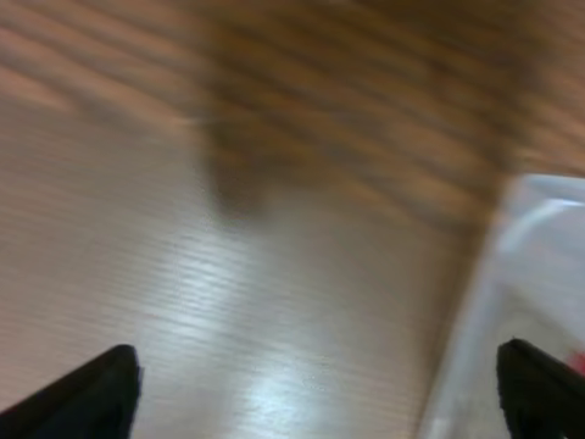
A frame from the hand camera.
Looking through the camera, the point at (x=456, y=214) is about one hundred sixty-five millimetres away.
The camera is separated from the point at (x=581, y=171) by one hundred sixty-one millimetres.
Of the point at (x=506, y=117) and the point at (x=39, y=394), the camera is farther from the point at (x=506, y=117).
